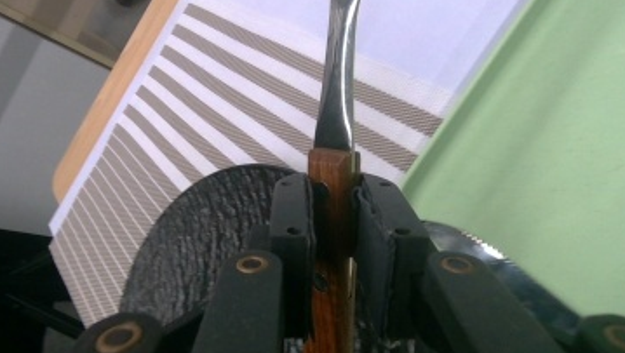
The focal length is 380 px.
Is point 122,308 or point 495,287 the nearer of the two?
point 495,287

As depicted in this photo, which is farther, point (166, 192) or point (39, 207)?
point (39, 207)

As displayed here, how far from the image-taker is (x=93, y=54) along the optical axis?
4.119 ft

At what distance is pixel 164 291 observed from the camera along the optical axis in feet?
0.827

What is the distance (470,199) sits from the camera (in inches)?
7.13

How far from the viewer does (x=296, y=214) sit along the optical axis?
83 mm

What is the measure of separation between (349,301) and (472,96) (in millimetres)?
130

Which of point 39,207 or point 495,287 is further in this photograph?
point 39,207

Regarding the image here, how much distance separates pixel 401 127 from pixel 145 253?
194 millimetres

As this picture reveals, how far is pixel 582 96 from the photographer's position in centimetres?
16.9

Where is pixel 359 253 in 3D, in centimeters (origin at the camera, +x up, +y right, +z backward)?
(-1.8, 1.1, -9.1)

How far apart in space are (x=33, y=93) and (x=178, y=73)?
1142 millimetres

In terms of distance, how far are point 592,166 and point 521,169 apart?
0.084ft

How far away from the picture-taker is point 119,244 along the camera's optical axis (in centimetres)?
32.0

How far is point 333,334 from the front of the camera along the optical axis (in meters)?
0.098

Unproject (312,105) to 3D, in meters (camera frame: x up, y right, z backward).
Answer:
(0.046, 0.000, -0.247)

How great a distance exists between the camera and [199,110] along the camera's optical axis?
0.307 m
